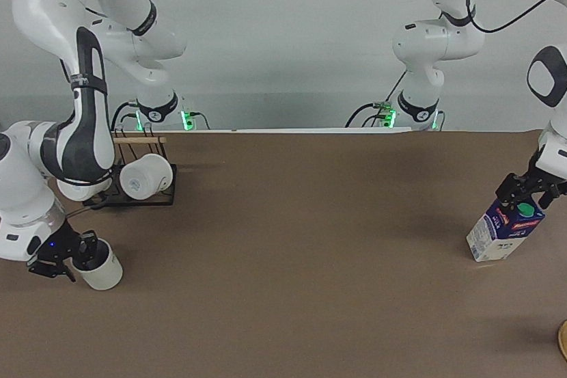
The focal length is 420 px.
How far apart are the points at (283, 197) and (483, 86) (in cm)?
132.1
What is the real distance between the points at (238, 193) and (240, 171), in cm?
8.0
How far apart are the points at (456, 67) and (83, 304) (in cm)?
170.8
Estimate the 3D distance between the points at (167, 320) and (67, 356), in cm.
20.6
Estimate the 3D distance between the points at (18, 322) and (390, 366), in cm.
78.8
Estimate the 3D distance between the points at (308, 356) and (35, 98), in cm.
172.3
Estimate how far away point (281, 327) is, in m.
0.900
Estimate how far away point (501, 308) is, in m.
0.933
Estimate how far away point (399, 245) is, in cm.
102.7
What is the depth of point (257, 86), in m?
1.857
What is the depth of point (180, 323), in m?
0.900
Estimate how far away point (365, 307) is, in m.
0.931
